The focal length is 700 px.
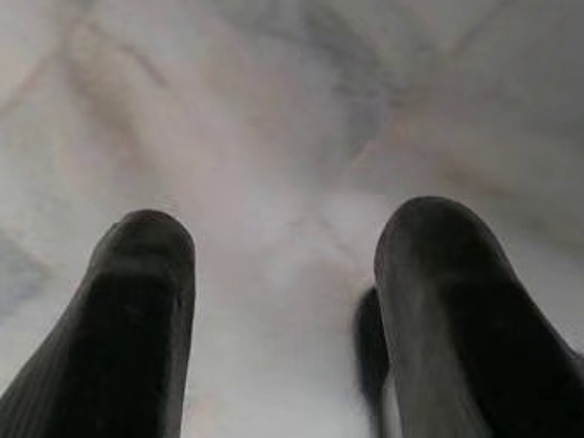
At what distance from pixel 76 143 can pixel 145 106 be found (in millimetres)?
71

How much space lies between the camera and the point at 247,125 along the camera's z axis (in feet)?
2.05

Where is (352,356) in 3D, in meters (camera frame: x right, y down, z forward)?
(0.052, 0.121, 0.628)

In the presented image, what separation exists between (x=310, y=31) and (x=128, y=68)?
167 millimetres

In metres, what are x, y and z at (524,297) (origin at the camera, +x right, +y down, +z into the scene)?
(0.024, 0.008, 0.077)

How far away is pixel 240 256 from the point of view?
62.4cm

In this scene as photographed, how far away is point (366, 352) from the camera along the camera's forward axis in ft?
2.05

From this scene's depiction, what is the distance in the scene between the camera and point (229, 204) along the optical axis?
2.048ft

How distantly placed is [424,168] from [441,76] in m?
0.08

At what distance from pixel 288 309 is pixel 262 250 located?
5.6 centimetres

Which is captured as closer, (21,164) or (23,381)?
(23,381)

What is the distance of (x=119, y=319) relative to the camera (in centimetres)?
6.7

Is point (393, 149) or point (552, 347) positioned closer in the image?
point (552, 347)

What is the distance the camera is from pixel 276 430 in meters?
0.62

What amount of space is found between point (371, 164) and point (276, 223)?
0.325 ft

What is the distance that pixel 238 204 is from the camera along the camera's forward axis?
62.5 centimetres

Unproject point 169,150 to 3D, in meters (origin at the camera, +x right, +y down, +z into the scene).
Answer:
(-0.110, -0.061, 0.622)

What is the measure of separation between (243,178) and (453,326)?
22.02 inches

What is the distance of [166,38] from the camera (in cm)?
62.2

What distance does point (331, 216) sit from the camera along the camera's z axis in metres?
0.63
